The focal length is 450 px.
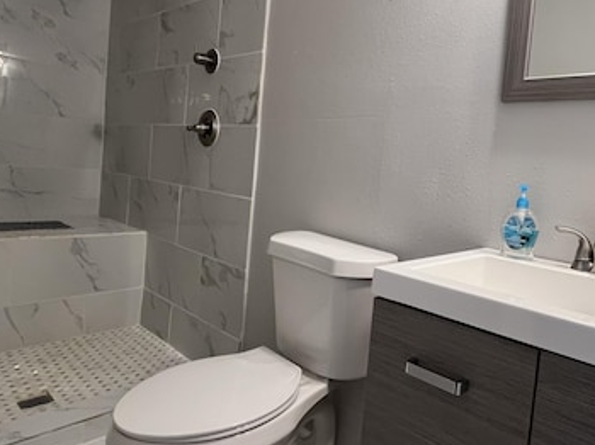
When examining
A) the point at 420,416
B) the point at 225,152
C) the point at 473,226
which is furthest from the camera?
the point at 225,152

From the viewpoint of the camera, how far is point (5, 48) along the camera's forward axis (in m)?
2.53

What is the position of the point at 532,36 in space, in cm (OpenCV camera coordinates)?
(56, -44, 99)

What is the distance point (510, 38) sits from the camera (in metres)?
1.02

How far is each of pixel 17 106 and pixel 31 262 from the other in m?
0.96

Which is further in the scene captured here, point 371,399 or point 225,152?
point 225,152

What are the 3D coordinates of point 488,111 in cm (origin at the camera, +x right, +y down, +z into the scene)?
(49, -28, 108)

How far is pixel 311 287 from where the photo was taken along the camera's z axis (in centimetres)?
130

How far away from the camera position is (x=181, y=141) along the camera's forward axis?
86.1 inches

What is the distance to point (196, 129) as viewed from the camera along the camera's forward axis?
6.61 ft

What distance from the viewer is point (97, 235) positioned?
7.65 ft

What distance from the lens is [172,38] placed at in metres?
2.25

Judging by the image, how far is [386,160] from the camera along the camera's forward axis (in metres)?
1.33

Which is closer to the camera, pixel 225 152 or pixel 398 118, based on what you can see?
pixel 398 118

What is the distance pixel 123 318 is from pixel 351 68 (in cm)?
177

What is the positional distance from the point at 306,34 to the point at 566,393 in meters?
1.36

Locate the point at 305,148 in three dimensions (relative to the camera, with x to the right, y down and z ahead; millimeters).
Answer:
(37, -262, 1589)

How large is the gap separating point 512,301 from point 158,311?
2.01 metres

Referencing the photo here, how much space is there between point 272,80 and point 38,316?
1503mm

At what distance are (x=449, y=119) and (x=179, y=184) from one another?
140cm

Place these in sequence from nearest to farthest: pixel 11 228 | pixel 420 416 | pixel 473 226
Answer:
pixel 420 416
pixel 473 226
pixel 11 228

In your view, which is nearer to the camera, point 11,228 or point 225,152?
point 225,152

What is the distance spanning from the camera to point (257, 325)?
179cm
